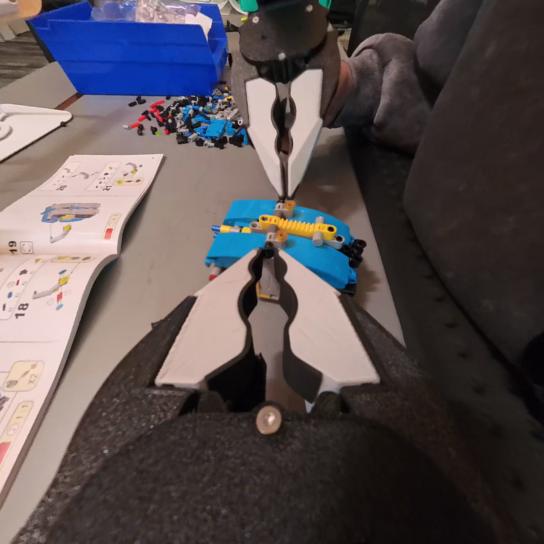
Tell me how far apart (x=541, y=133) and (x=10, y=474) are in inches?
14.19

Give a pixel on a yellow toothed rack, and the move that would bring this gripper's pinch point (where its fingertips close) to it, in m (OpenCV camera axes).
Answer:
(297, 226), offset (0.018, -0.018, 0.011)

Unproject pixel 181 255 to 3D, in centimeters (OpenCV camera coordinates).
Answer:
(-9.0, -1.7, 22.9)

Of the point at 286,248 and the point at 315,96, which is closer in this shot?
the point at 286,248

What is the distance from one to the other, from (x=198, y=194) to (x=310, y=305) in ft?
0.81

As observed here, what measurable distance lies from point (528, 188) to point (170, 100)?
54.9 cm

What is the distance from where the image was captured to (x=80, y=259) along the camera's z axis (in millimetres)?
204

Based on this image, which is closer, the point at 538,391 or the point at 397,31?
the point at 538,391

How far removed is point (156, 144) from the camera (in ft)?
1.15

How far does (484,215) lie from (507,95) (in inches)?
2.95

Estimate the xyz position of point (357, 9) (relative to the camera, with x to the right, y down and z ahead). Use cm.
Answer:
(41.7, -128.0, 111.3)

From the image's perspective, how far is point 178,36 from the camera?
0.38 metres

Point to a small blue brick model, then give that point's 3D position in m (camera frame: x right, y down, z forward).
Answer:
(310, 259), at (0.026, -0.008, 0.155)

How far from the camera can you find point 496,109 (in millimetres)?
153

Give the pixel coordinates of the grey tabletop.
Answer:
(176,206)

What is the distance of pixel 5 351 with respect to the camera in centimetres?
16.3

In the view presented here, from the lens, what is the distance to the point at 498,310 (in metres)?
0.15

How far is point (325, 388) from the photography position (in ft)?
0.21

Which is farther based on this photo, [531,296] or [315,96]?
[315,96]

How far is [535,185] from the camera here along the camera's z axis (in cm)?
13.2
